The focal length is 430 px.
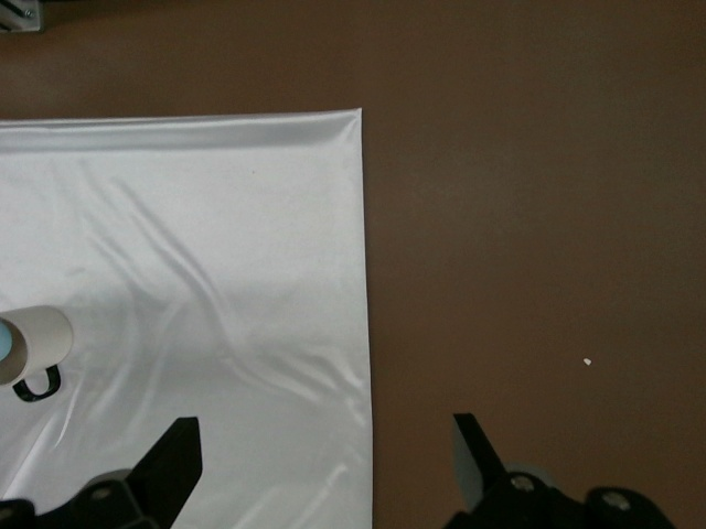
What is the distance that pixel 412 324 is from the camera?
1.927 feet

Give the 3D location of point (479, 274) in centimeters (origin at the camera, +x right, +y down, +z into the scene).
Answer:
(16.8, 1.2, 58.0)

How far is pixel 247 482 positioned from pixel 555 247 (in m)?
0.542

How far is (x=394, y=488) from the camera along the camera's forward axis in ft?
1.977

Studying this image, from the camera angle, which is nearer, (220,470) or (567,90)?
(567,90)

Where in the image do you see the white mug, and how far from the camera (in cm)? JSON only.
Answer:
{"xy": [42, 335], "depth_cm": 54.4}

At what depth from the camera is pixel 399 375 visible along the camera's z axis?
0.592m

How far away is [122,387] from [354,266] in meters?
0.373

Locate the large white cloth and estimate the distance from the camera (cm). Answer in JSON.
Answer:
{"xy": [199, 244], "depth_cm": 58.7}

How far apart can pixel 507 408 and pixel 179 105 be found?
61.5cm

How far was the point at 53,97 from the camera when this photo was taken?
579mm

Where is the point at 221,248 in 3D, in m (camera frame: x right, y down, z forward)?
(-0.185, -0.024, 0.587)

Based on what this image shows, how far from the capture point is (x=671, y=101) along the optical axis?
0.559 meters

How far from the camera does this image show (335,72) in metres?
0.568

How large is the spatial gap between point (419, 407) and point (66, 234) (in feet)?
1.800

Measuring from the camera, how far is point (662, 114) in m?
0.560

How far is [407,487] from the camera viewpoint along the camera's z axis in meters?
0.602
